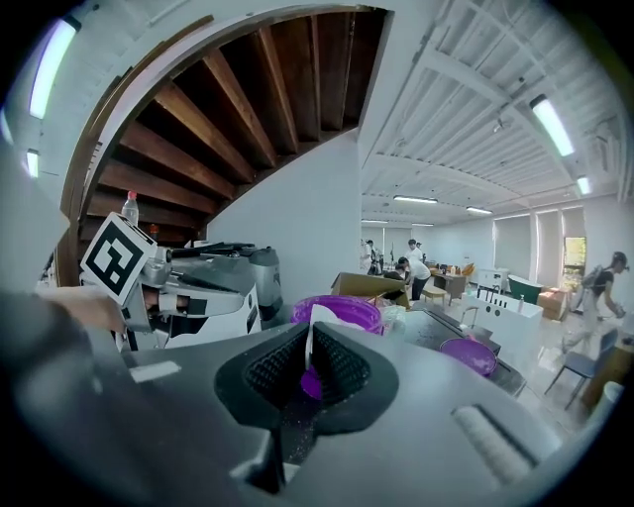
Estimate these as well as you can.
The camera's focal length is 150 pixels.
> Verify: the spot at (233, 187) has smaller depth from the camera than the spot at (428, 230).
Yes.
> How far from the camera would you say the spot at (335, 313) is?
1.1 feet.
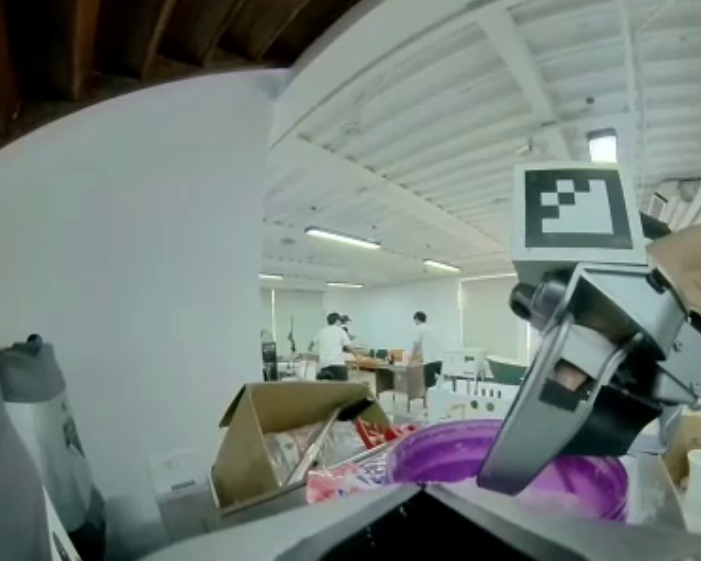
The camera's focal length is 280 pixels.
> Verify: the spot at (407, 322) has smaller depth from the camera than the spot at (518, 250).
No.
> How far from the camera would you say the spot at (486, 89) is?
5.1 feet.
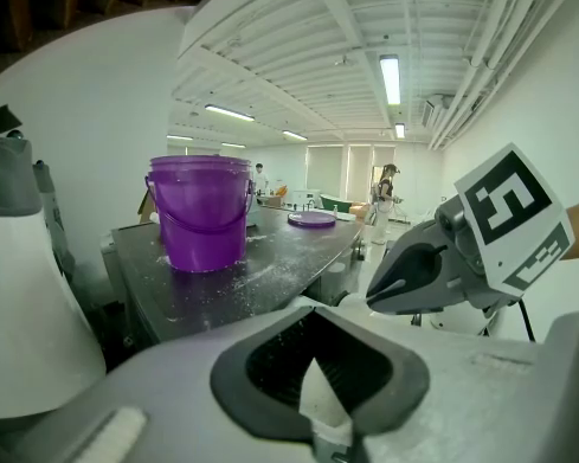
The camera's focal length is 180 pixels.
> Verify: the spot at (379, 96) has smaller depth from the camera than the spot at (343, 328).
No.
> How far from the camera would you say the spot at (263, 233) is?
1.4 feet.
